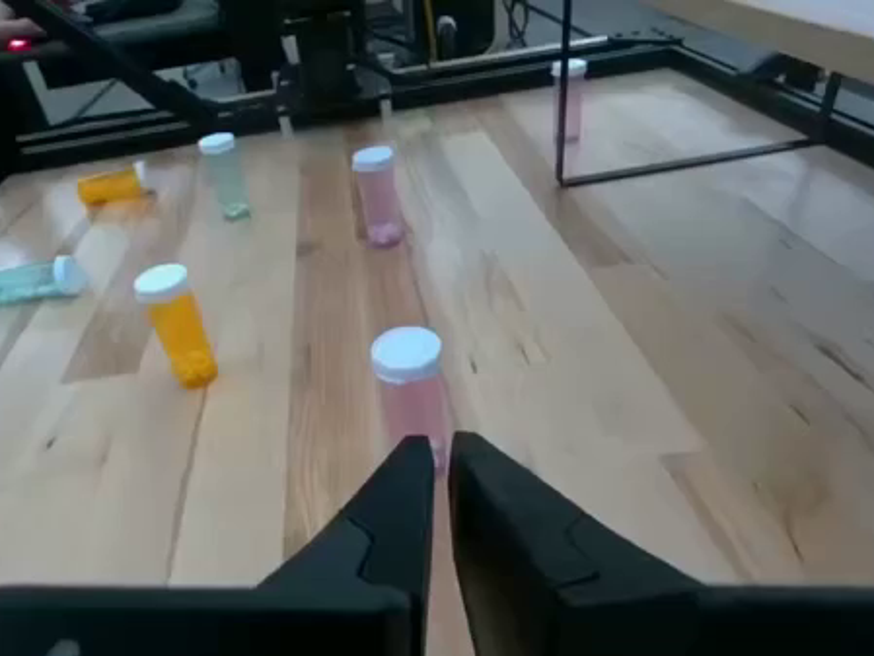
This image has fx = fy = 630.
Which side of the cap @ (164, 281) is its far side from the gripper, right or left, as the camera sees it?

Left.

Starting from the middle of the photo, should the arm slide right or left to avoid the cap @ (164, 281)?

Right.

